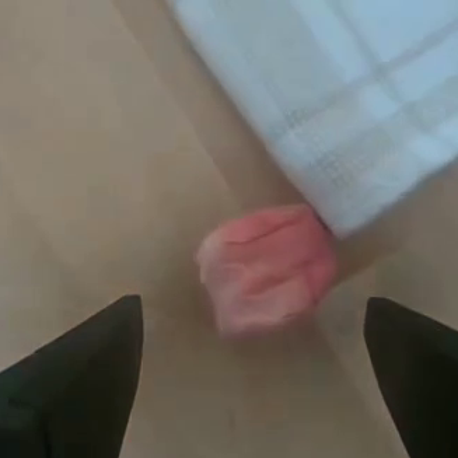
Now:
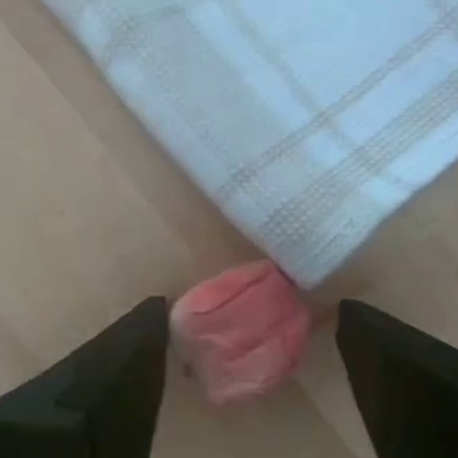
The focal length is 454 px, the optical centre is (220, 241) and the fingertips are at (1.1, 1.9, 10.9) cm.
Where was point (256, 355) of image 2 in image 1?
[279, 290]
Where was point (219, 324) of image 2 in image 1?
[248, 256]
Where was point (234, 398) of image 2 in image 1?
[252, 328]
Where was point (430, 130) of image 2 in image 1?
out of view
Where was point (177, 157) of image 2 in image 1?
[232, 93]
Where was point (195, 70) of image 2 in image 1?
[263, 12]
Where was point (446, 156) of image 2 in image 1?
out of view
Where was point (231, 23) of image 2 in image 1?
out of view
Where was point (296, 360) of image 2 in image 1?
[317, 301]
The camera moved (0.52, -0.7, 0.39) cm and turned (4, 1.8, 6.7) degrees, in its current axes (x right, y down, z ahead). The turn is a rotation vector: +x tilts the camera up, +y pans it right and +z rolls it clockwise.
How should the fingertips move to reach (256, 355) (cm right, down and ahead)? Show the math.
In image 1: (279, 290)
Lens distortion: small
With the camera's turn undone = (279, 290) rotated by (-4, -1.8, -6.7) degrees = (272, 316)
Disparity in y = 316 - 355 = -39 px
Pixels from centre = 316 - 241 = 75 px
Depth = (focal length * move down - pixels from centre * move ahead) / disparity = (454 * (-0.7) - 75 * 0.39) / (-39) = (-317.8 - 29.25) / (-39) = -347.05 / (-39) = 8.9 cm
Right of the camera = (x - centre x) * depth / focal length = (256 - 220) * 8.9 / 454 = 0.7 cm
Down from the camera = (y - centre y) * depth / focal length = (355 - 241) * 8.9 / 454 = 2.2 cm
From the fingertips = (right, down, depth) - fingertips = (0.7, 2.2, 8.9) - (1.1, 1.9, 10.9) = (-0.4, 0.3, -2.0) cm
Between the fingers? yes
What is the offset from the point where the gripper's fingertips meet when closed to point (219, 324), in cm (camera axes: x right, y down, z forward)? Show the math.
In image 1: (248, 256)
Lens distortion: small
With the camera's turn undone = (248, 256) rotated by (-4, -1.8, -6.7) degrees = (237, 285)
Disparity in y = 285 - 324 = -39 px
Pixels from centre = 285 - 241 = 44 px
Depth = (focal length * move down - pixels from centre * move ahead) / disparity = (454 * (-0.7) - 44 * 0.39) / (-39) = (-317.8 - 17.16) / (-39) = -334.96 / (-39) = 8.6 cm
Right of the camera = (x - centre x) * depth / focal length = (219 - 220) * 8.6 / 454 = 0.0 cm
Down from the camera = (y - centre y) * depth / focal length = (324 - 241) * 8.6 / 454 = 1.6 cm
From the fingertips = (right, down, depth) - fingertips = (0.0, 1.6, 8.6) - (1.1, 1.9, 10.9) = (-1.1, -0.3, -2.3) cm
Between the fingers? maybe
